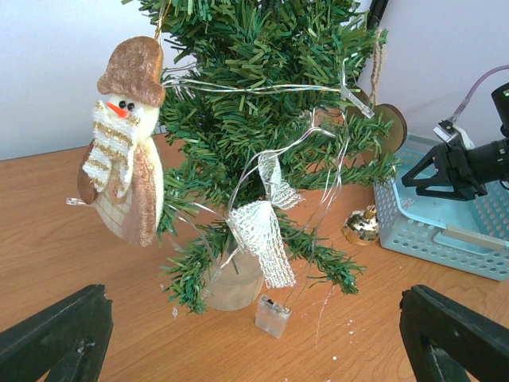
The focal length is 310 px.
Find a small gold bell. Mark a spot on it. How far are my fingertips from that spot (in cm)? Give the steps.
Where the fingertips would meet: pixel (256, 305), depth ~ 9.5 cm
Small gold bell: pixel (361, 228), depth ~ 31.2 cm
Forward = object depth - fingertip depth = 31.2 - 9.5 = 21.7 cm
Right of the fingertips ~ 10.9 cm
Down from the fingertips ~ 0.2 cm
Distance = sqrt(forward**2 + right**2 + down**2) = sqrt(21.7**2 + 10.9**2 + 0.2**2) = 24.3 cm
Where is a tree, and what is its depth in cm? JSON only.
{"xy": [246, 44], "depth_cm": 15.7}
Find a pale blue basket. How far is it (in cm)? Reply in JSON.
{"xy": [460, 235], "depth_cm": 41.9}
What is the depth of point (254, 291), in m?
0.369
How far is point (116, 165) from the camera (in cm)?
17.9
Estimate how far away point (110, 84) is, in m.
0.173
